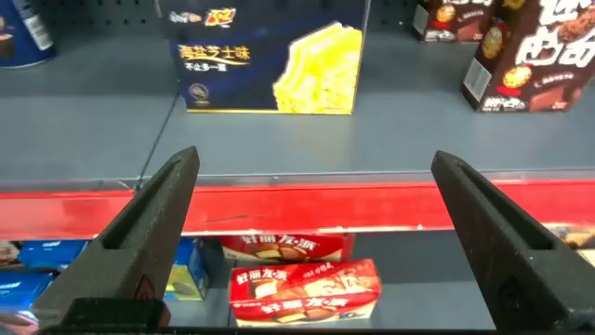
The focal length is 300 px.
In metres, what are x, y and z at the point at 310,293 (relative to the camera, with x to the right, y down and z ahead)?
(0.023, 0.207, 0.498)

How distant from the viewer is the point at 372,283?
1.674ft

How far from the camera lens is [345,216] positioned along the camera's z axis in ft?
0.82

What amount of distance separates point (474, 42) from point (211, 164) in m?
0.42

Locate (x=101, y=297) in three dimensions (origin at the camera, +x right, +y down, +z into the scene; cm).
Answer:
(-4.1, 2.7, 6.3)

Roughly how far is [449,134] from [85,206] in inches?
12.63

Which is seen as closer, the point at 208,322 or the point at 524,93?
the point at 524,93

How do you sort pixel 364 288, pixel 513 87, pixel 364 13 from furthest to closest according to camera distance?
pixel 364 288 → pixel 513 87 → pixel 364 13

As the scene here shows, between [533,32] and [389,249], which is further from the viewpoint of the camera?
[389,249]

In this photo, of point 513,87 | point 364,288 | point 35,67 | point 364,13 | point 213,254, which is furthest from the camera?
point 213,254

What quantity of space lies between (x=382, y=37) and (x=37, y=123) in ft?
1.43

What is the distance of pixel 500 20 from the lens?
0.27m

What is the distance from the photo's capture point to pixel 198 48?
0.853ft

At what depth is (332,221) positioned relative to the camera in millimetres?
250

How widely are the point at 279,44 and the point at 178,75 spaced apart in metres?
0.10

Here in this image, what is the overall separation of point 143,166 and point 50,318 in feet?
0.69

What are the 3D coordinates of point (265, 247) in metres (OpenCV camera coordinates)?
(-0.062, 0.158, 0.603)

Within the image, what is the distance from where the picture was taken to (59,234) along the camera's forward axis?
0.25m

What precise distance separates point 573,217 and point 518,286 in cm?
25.2

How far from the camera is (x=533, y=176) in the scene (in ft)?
0.82

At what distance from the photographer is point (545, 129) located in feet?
0.96

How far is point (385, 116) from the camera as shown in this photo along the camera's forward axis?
1.012 ft

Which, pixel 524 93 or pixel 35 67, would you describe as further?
pixel 35 67
